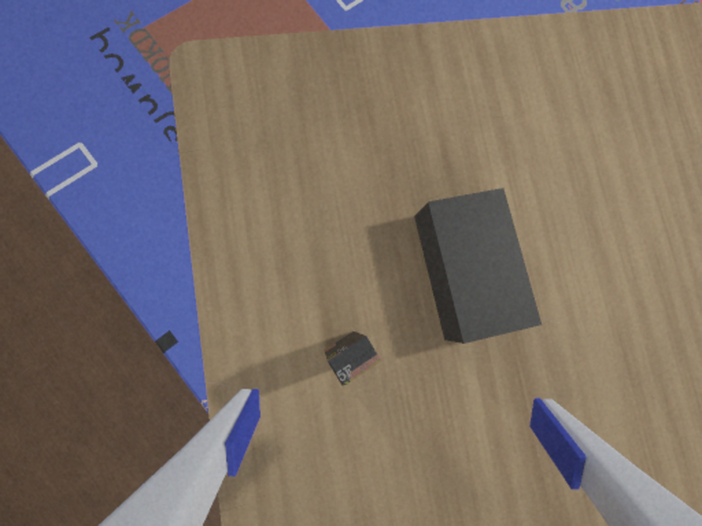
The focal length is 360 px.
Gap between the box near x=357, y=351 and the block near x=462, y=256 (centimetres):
4.6 centimeters
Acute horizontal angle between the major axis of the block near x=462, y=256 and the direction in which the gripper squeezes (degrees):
76°
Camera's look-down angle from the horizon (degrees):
80°
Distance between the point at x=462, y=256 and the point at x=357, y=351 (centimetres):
7.8 centimeters
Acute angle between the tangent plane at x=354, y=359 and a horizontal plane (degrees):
0°
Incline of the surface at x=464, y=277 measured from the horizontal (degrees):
0°
